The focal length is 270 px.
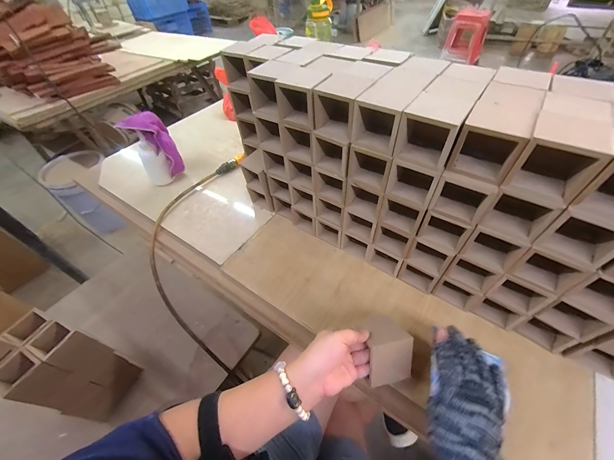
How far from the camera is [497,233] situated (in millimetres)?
334

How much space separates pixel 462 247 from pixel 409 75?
0.248 m

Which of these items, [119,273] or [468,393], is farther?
[119,273]

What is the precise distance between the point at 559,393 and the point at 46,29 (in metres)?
1.932

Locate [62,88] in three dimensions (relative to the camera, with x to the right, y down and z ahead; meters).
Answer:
(-1.029, -0.595, 1.115)

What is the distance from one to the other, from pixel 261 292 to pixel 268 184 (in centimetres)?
22.0

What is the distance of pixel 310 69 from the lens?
0.401 metres

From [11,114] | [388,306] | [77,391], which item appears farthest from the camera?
[11,114]

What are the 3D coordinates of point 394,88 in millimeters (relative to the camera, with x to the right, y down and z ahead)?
(111, -180, 336)

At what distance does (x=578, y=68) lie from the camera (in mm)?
851

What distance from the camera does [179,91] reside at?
2342 millimetres

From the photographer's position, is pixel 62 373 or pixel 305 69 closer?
pixel 305 69

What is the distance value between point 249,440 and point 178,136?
35.36 inches

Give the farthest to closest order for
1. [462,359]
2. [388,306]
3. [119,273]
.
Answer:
[119,273] → [388,306] → [462,359]

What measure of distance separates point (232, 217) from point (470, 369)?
516 millimetres

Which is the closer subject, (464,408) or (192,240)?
(464,408)

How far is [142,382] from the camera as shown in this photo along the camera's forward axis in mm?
655

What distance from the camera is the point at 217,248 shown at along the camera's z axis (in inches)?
21.86

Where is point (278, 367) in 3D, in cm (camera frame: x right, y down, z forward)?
(-3.3, 15.9, 30.5)

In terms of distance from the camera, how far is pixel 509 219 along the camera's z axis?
340 mm

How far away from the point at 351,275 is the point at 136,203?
0.579m

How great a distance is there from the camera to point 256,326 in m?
0.712

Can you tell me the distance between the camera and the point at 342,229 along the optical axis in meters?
0.501
